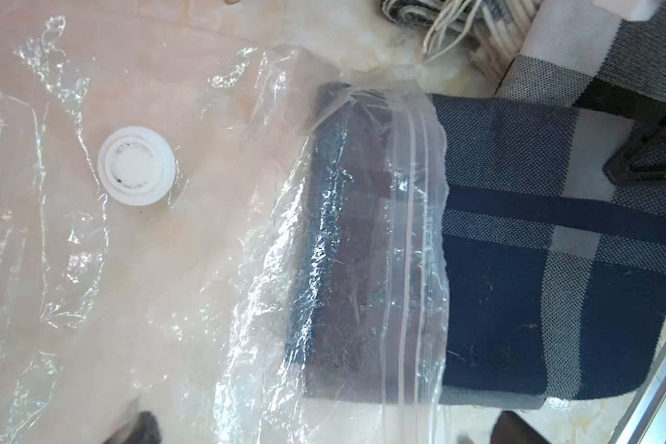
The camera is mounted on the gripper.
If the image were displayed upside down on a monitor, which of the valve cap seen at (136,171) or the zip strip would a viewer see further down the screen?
the valve cap
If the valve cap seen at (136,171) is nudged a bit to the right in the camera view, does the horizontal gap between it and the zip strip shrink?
yes
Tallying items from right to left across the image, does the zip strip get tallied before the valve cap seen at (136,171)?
yes
